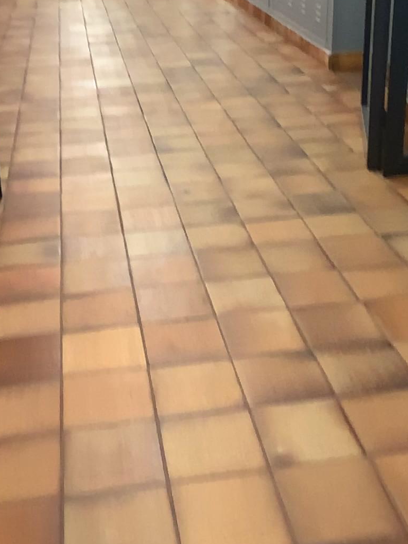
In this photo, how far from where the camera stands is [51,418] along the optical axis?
92.1 inches

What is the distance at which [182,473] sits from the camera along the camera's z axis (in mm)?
2130

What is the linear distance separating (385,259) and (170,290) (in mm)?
829

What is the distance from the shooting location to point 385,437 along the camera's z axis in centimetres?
223

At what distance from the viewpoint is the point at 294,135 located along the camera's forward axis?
4.57 metres

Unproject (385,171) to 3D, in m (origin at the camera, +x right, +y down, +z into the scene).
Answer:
(0.84, -0.46, 3.87)

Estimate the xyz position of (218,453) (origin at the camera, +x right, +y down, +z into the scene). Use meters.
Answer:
(0.04, 0.45, 2.19)

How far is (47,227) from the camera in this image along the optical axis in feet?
11.6

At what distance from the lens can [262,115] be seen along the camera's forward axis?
4885 millimetres

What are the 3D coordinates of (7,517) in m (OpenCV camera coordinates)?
(-0.45, 0.56, 2.01)

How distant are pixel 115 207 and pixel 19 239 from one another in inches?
18.9

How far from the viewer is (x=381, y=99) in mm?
3731

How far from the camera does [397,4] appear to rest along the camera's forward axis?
11.6ft

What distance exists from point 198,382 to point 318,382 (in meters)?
0.34

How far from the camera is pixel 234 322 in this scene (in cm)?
278
